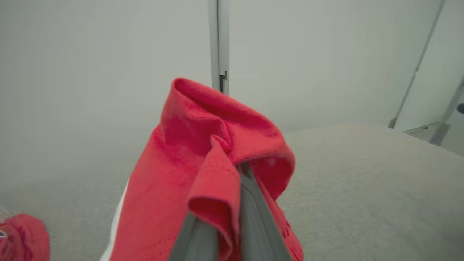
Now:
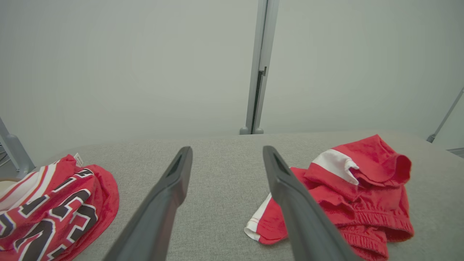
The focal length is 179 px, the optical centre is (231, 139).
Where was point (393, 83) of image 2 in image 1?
[351, 75]
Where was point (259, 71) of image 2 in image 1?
[220, 76]
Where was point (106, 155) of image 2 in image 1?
[41, 197]
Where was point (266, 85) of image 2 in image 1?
[229, 90]
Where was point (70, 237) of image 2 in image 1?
out of view
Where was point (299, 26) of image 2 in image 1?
[255, 26]
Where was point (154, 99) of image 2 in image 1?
[107, 118]
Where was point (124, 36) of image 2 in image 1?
[59, 51]
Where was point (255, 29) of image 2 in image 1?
[209, 32]
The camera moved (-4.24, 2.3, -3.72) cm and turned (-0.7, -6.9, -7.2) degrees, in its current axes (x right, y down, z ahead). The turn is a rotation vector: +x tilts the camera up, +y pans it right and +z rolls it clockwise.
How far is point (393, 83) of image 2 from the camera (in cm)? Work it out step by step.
Match in image 1: (351, 75)
Lens distortion: too large to triangulate
Depth: about 78.4 cm
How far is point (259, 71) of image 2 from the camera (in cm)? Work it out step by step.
Match in image 1: (220, 76)
Lens distortion: small
With the camera's turn undone = (220, 76) rotated by (0.7, 6.9, 7.2) degrees = (250, 74)
Parallax in x = 250 - 259 = -9 px, too small to triangulate
Depth: about 69.9 cm
